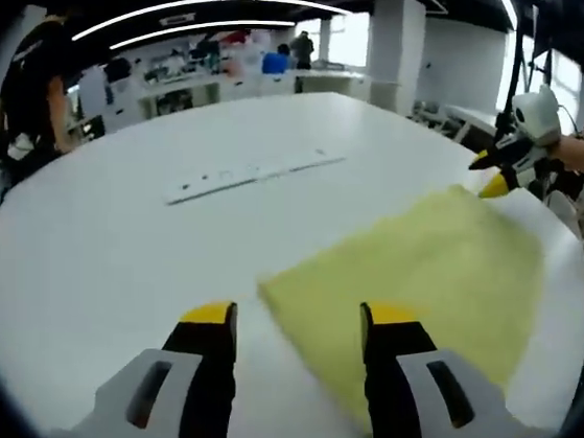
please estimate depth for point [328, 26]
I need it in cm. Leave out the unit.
411.6
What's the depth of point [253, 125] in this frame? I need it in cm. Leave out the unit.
48.9
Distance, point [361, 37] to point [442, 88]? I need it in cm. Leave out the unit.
214.0
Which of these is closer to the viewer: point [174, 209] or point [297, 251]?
point [297, 251]
